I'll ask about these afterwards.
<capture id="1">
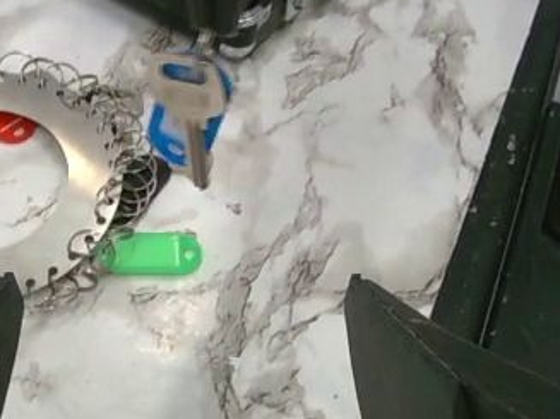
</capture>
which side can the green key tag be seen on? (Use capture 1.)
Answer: left
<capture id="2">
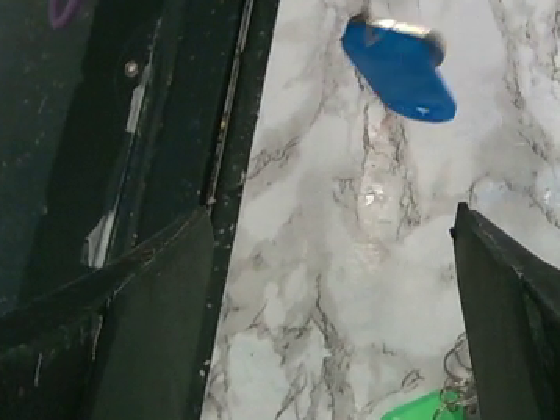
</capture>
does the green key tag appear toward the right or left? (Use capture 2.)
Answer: right
